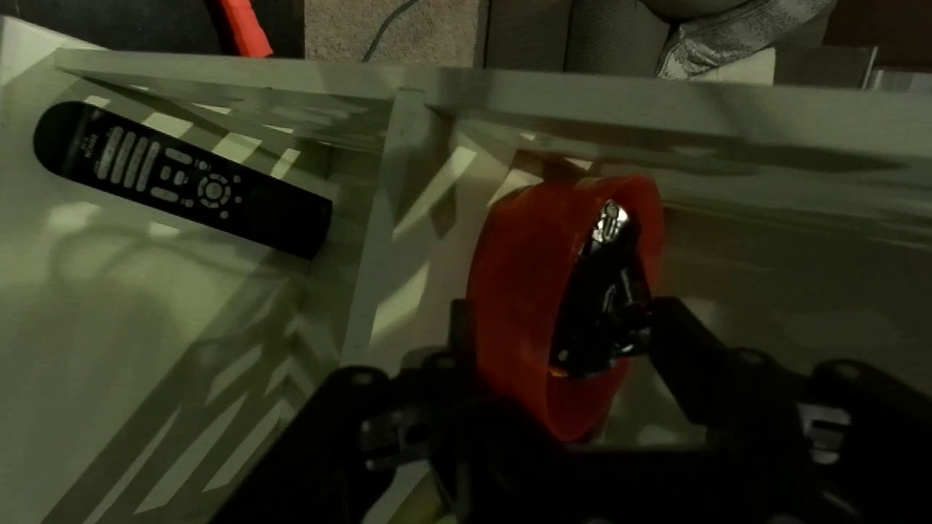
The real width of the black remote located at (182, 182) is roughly 5.4 centimetres.
